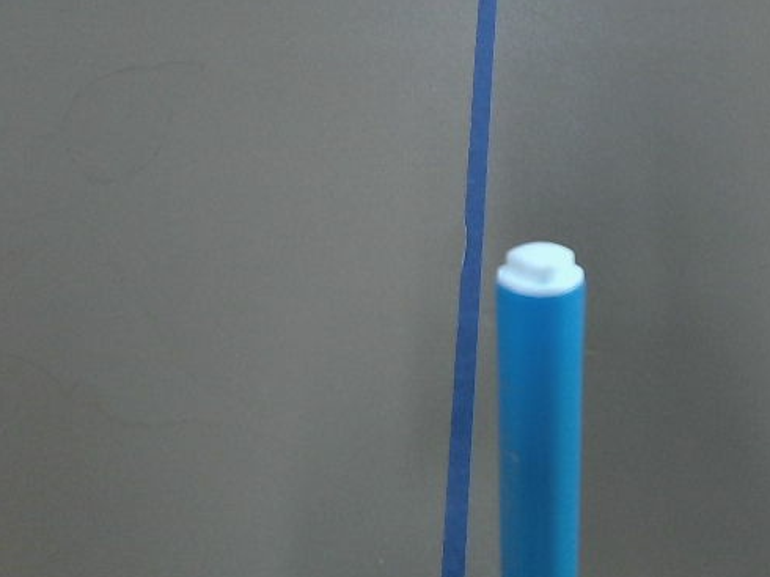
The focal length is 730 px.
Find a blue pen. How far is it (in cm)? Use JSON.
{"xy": [539, 280], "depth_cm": 14.0}
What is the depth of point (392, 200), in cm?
37.0
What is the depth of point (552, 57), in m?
0.39
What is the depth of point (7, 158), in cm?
39.4
